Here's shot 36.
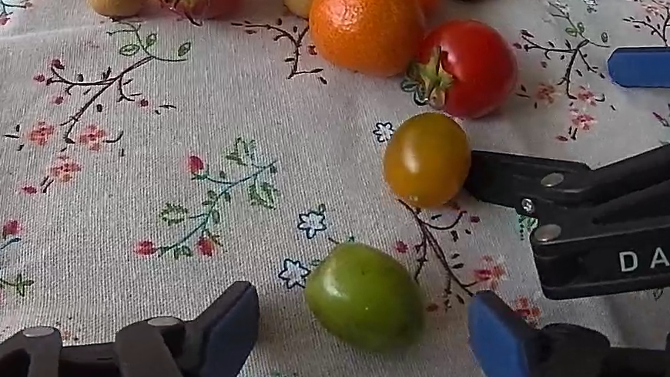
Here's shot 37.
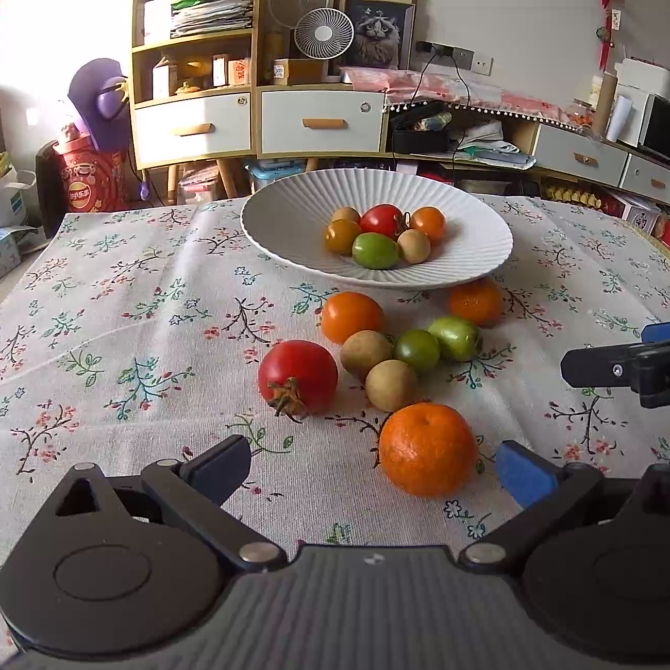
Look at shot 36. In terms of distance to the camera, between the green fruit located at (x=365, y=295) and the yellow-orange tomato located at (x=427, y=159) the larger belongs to the yellow-orange tomato.
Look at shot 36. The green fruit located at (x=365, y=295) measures 3 centimetres across.
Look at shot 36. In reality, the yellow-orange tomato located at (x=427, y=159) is 3 centimetres wide.
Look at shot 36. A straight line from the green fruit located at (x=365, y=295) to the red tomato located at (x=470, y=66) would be 9 centimetres long.
